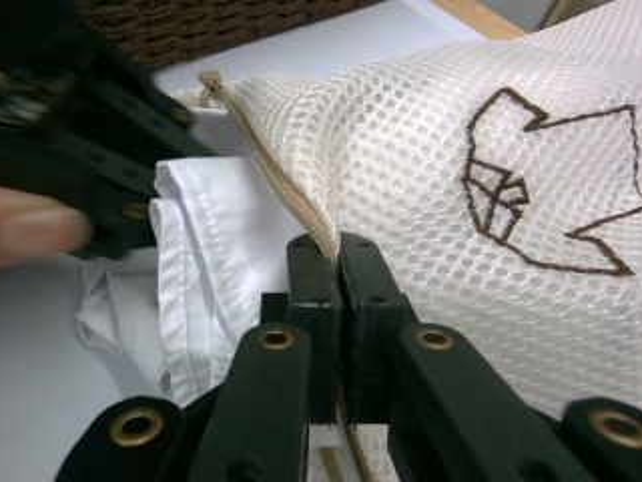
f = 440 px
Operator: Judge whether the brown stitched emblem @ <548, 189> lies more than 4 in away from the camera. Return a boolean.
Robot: True
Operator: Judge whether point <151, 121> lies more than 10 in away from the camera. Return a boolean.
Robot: False
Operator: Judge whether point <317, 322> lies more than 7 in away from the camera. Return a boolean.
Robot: False
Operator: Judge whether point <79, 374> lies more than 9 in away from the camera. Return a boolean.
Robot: False
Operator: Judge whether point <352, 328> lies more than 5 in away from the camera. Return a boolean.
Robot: False
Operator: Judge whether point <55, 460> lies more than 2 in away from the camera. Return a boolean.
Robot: True
